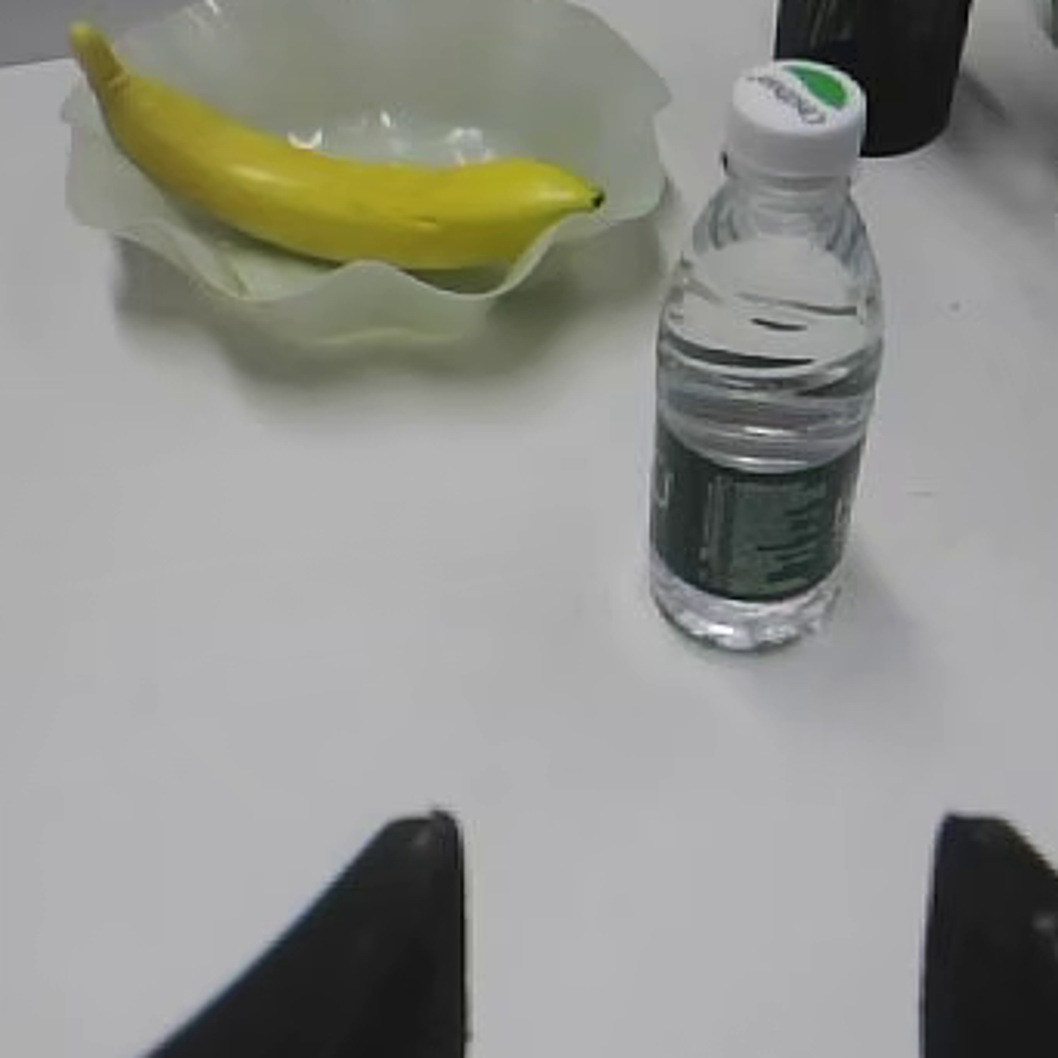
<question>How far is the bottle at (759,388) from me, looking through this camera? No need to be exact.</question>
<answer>In this image, the depth of the bottle at (759,388) is roughly 38 centimetres.</answer>
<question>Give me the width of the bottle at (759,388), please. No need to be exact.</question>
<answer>Side to side, the width of the bottle at (759,388) is about 6 centimetres.</answer>
